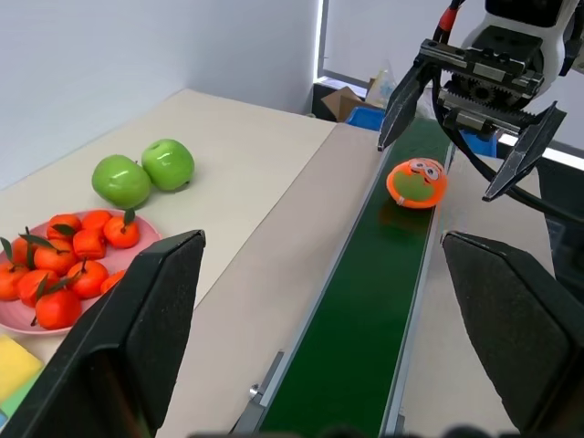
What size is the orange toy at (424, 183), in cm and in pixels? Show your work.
Physical span ~ 6.6 cm
Endpoints: (386, 183), (446, 183)
Apparent span = 446 - 386 = 60 px
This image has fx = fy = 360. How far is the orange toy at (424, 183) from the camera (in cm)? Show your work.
Depth = focal length * physical span / apparent span = 360 * 6.6 / 60 = 39.6 cm
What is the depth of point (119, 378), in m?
0.06
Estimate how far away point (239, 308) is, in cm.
38.9
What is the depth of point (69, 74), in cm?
57.3
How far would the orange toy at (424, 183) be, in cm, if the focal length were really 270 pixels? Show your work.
Depth = focal length * physical span / apparent span = 270 * 6.6 / 60 = 29.7 cm
